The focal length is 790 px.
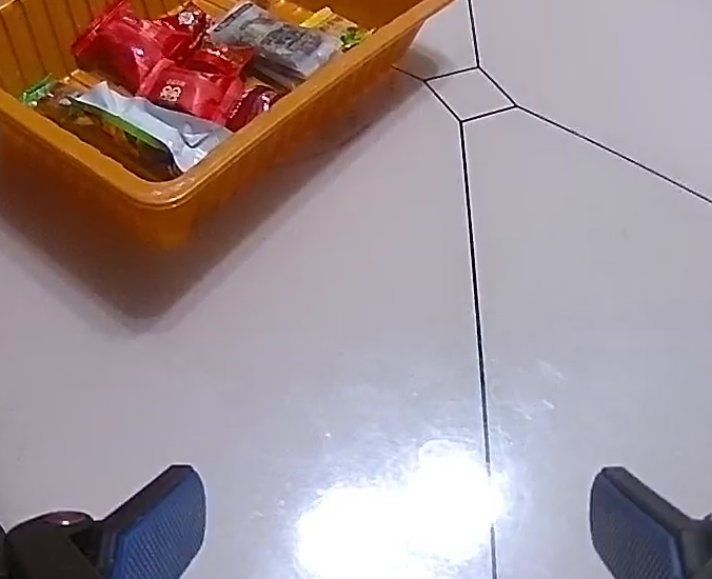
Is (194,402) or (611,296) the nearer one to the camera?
(194,402)

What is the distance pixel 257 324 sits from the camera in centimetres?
37.9

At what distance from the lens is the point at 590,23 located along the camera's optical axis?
57.6 cm

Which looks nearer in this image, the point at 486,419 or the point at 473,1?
the point at 486,419

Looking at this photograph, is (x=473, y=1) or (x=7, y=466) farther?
(x=473, y=1)

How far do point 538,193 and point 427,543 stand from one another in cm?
22.5

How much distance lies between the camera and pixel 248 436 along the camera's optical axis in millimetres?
342

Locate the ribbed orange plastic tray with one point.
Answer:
(312, 116)

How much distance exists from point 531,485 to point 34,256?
0.275m

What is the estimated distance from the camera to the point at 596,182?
1.514 feet

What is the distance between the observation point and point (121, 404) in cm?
34.6

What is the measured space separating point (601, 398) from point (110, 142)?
1.007 feet

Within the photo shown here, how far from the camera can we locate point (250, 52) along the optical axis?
472 millimetres

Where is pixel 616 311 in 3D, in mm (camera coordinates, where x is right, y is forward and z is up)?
(138, 403, -11)

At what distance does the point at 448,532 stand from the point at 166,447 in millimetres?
128

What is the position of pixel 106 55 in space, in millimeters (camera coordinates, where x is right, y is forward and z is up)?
(-161, 473, 150)

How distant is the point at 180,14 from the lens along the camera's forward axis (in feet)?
1.604

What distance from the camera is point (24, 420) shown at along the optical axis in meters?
0.335
